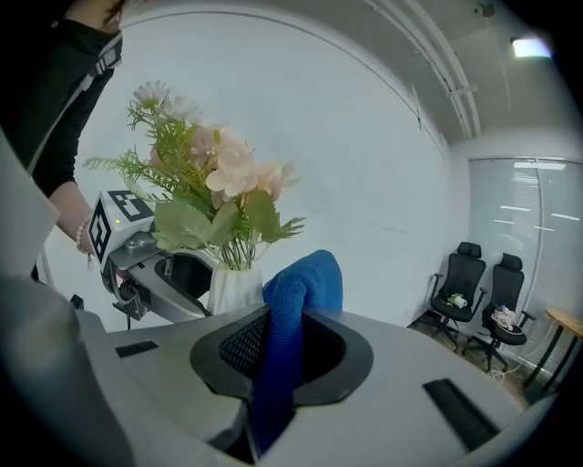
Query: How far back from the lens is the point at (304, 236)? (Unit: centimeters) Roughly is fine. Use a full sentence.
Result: The range from the camera to the point at (304, 236) is 50 centimeters.
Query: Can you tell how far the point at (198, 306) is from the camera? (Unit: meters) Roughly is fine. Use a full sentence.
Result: From the lens, the point at (198, 306) is about 0.10 meters away.
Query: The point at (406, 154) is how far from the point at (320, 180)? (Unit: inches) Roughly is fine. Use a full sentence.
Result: Measured in 3D, the distance from the point at (320, 180) to the point at (406, 154) is 29 inches.
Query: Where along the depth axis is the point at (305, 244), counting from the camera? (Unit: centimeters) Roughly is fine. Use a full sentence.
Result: The point at (305, 244) sits 51 centimeters from the camera.
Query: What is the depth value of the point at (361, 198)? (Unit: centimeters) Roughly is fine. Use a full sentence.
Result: The point at (361, 198) has a depth from the camera of 57 centimeters.
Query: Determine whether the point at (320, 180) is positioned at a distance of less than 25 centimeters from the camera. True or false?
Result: false
